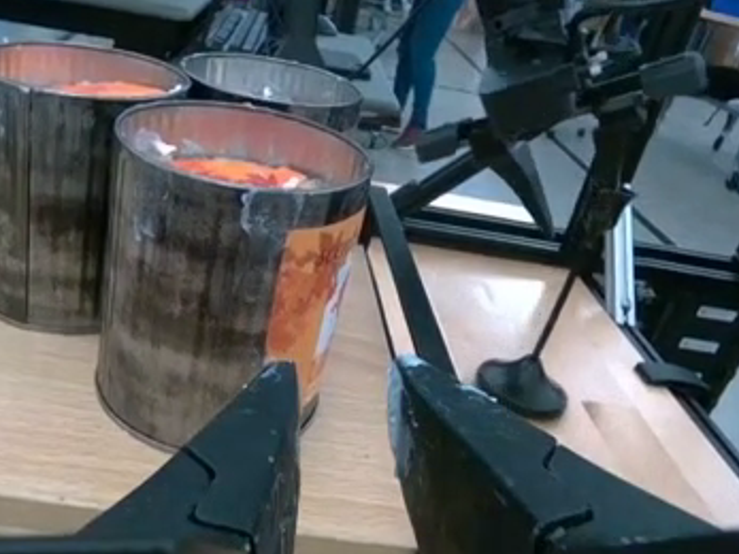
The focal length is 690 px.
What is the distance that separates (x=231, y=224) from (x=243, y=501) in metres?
0.111

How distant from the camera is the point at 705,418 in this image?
23.01 inches

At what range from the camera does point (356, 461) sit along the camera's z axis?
217 mm

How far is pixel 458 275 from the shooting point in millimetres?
715

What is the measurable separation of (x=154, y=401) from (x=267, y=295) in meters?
0.050

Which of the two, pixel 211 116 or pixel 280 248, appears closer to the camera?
pixel 280 248

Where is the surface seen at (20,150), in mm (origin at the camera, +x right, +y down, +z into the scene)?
(-110, -40, 203)

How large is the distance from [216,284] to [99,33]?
0.927 metres

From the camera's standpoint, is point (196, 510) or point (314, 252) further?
point (314, 252)

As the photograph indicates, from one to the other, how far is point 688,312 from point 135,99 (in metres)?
0.770

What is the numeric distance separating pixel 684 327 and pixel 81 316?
76.4 centimetres

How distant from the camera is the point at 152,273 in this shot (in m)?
0.175

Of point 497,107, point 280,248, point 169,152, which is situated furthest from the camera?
point 497,107

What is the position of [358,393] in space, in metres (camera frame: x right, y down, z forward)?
(-0.005, 0.041, 0.250)

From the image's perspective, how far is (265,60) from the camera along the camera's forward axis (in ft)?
0.992

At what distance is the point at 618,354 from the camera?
646 millimetres

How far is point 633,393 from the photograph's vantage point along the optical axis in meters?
0.595

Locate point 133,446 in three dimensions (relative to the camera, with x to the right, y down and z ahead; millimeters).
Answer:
(-70, 50, 197)

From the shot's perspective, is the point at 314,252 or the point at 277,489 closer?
the point at 277,489

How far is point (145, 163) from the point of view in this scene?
6.50 inches

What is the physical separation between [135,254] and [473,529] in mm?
128

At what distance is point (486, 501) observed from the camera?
73 mm

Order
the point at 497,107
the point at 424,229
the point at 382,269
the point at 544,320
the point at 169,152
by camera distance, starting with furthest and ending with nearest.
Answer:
the point at 424,229, the point at 544,320, the point at 497,107, the point at 382,269, the point at 169,152
